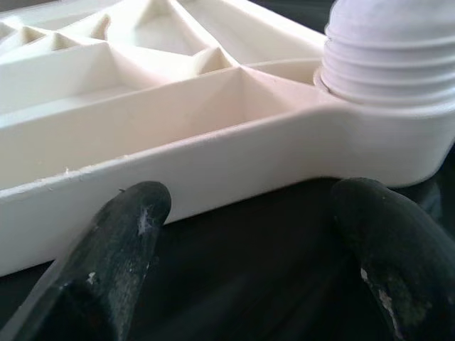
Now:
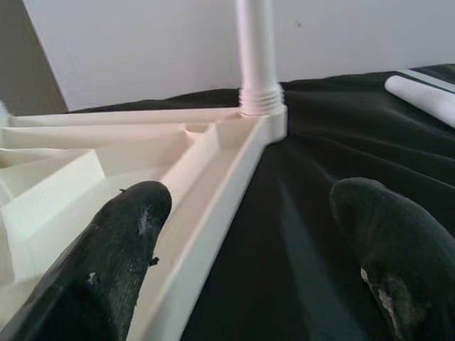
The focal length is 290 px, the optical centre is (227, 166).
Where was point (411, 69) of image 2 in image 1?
out of view
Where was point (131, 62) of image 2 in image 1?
out of view
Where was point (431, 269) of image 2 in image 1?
on the gripper
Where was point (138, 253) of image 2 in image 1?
on the gripper
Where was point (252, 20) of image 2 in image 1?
out of view
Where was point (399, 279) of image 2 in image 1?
on the gripper
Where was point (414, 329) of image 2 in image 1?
on the gripper
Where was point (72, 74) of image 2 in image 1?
out of view
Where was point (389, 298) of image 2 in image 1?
on the gripper
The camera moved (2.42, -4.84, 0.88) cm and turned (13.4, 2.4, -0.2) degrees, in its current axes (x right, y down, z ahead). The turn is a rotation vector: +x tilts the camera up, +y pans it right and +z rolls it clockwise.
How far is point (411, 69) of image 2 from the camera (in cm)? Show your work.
Same point in image 1: out of view, so can't triangulate
Depth by eye ≈ 51.0 cm
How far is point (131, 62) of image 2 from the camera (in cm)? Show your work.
Same point in image 1: out of view, so can't triangulate
Depth by eye ≈ 56.6 cm
